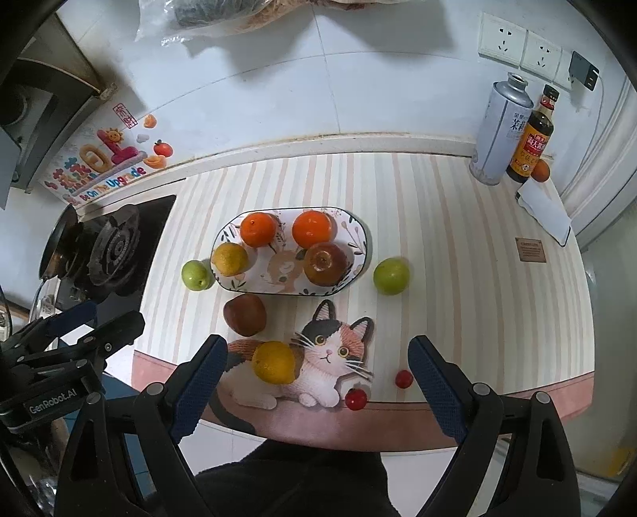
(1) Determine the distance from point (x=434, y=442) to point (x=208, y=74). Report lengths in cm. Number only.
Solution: 73.1
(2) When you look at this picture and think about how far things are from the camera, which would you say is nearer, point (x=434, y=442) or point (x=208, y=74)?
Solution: point (x=434, y=442)
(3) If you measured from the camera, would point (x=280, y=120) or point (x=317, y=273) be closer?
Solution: point (x=317, y=273)
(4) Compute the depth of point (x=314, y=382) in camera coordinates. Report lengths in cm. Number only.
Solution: 34.2
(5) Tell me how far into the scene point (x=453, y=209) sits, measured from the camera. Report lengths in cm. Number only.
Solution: 40.0
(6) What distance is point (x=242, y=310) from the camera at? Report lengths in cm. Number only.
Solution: 34.5
